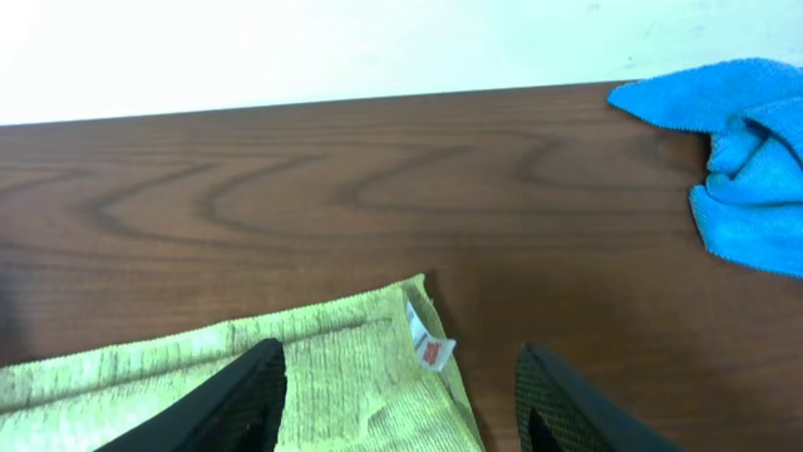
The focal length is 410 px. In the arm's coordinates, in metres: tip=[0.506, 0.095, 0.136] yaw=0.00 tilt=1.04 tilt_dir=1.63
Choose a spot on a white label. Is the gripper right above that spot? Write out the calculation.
White label: pixel (433, 349)
Where the gripper would land: (425, 440)
Gap right in the image ≈ 0.006 m
Gap up in the image ≈ 0.043 m
Image right, in the arm's axes = (cos(yaw), sin(yaw)) = (cos(0.00), sin(0.00)) = (1.000, 0.000)
Image up, in the arm's axes = (-sin(yaw), cos(yaw)) = (0.000, 1.000)
Move = gap right × image right + gap up × image up = 0.006 × (1.000, 0.000) + 0.043 × (0.000, 1.000) = (0.006, 0.043) m
Target = tip + move = (0.506, 0.095) + (0.006, 0.043) = (0.512, 0.138) m
Distance to move = √(0.006² + 0.043²) = 0.043 m
Lined up (within 0.02 m)? 0.043 ≥ 0.02, so no
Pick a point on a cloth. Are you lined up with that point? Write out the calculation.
Cloth: pixel (732, 99)
Where the gripper would land: (425, 440)
Gap right in the image ≈ 0.221 m
Gap up in the image ≈ 0.206 m
Image right, in the arm's axes = (cos(yaw), sin(yaw)) = (cos(0.00), sin(0.00)) = (1.000, 0.000)
Image up, in the arm's axes = (-sin(yaw), cos(yaw)) = (0.000, 1.000)
Move = gap right × image right + gap up × image up = 0.221 × (1.000, 0.000) + 0.206 × (0.000, 1.000) = (0.221, 0.206) m
Target = tip + move = (0.506, 0.095) + (0.221, 0.206) = (0.727, 0.301) m
Distance to move = √(0.221² + 0.206²) = 0.302 m
Lined up (within 0.02 m)? 0.302 ≥ 0.02, so no
